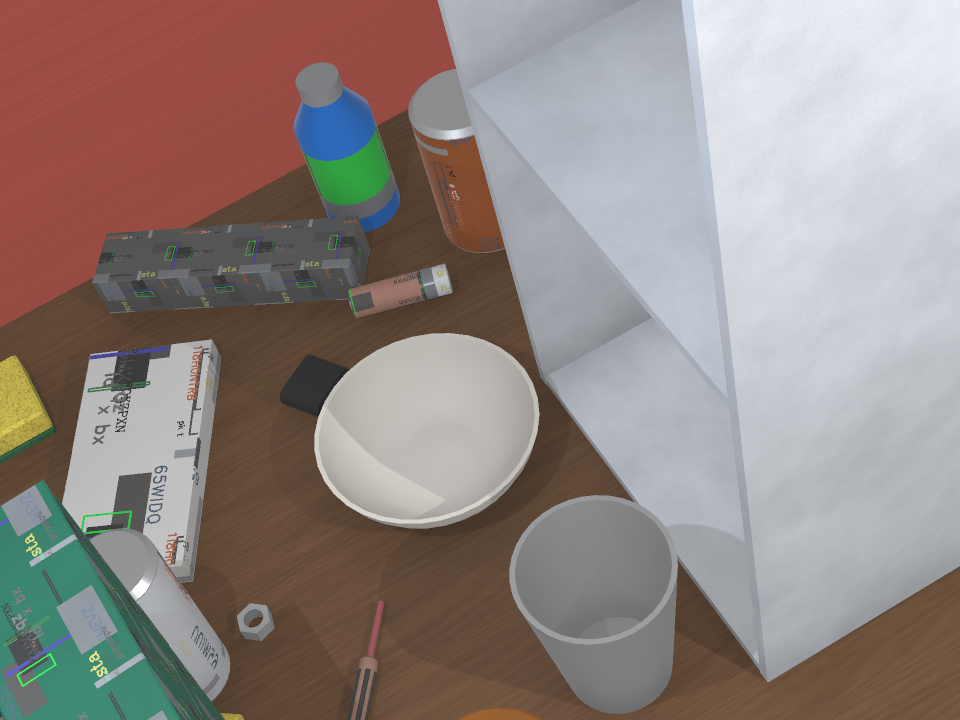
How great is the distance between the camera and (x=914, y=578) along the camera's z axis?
35.00 inches

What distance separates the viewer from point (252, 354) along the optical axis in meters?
1.106

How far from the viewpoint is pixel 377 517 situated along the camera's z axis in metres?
0.950

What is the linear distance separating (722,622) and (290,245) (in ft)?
1.339

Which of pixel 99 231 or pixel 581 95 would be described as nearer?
pixel 581 95

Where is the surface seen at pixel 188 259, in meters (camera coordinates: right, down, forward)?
(-0.206, -0.071, 1.122)

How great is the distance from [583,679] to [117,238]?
1.664 feet

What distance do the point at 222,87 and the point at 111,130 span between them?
10.3 centimetres

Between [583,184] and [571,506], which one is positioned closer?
[583,184]

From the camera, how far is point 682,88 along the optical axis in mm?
805

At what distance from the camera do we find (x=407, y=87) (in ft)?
4.873

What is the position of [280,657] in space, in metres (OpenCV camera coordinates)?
(-0.120, 0.180, 0.957)

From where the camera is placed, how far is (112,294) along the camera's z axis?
3.728ft

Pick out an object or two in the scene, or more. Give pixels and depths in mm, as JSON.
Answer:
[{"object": "bottle", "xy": [344, 149], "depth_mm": 1090}, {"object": "battery", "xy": [400, 291], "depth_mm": 1090}]

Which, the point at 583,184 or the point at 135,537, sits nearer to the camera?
the point at 583,184

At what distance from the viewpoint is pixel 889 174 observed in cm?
61.6

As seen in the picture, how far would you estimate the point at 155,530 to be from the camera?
3.294 feet

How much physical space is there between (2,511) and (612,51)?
0.388 metres
